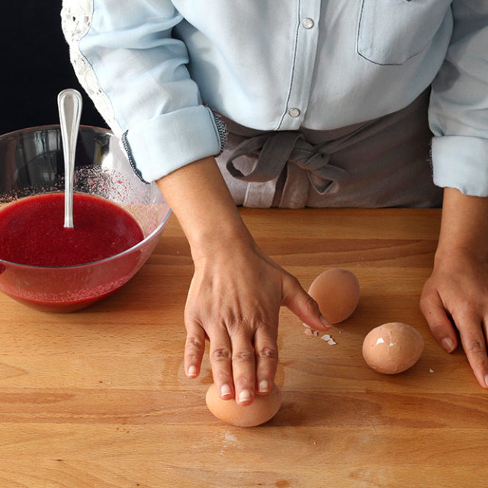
**What's the length of the vector from the grey apron at [335, 165] to the shirt cuff at [174, 141]?**
Best guess: 25.9 centimetres.

**So how far is the point at [328, 188] from the brown egg at [246, 411]?**
Roughly 33.8 centimetres in a straight line.

**Is the grey apron further away from the camera than the brown egg at [246, 411]?**
yep

**What's the camera depth reading for the point at [310, 163]?**
Its depth is about 101.7 centimetres.

**how far away is the shirt cuff at [174, 141] from the camera in this shot**
Somewhere near 86.7 centimetres.

**need distance the apron tie at [290, 159] to the point at [310, 163]**
It's about 2.3 centimetres.

